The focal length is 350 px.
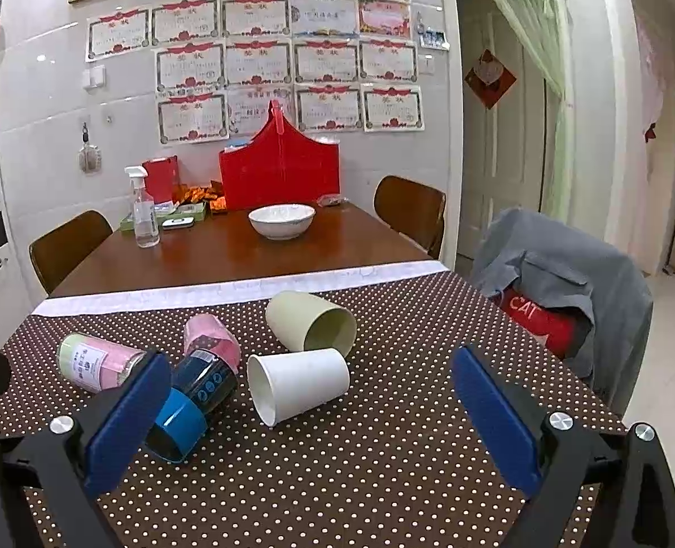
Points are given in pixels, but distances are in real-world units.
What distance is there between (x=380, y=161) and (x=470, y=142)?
1.309 metres

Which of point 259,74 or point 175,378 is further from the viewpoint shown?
point 259,74

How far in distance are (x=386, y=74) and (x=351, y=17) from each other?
29.3cm

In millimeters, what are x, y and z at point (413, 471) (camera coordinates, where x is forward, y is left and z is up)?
(272, -71, -178)

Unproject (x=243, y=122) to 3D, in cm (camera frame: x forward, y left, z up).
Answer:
(122.8, 36.2, 59.2)

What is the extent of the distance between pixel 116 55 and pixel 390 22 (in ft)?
3.816

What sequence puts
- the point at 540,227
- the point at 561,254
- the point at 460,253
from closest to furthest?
the point at 561,254 → the point at 540,227 → the point at 460,253

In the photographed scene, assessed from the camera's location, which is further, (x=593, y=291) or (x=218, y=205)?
(x=218, y=205)

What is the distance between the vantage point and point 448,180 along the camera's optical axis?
1.581m

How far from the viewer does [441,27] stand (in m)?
1.267

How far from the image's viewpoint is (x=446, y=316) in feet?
1.666

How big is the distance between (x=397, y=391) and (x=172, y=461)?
246mm

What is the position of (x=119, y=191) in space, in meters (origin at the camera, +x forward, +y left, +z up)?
(1.181, 0.881, 0.328)

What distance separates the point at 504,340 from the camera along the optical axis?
0.440 m

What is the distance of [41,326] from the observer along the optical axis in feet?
1.464

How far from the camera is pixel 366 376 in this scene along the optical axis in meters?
0.396

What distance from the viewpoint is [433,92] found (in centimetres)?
138.8

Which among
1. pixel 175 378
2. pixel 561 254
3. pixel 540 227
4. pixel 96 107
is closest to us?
pixel 175 378

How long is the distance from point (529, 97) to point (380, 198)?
1.506m

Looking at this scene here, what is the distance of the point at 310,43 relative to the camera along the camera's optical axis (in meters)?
1.169

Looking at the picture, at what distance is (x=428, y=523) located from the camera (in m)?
0.220

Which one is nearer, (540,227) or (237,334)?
(237,334)

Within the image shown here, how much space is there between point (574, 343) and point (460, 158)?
4.025 feet
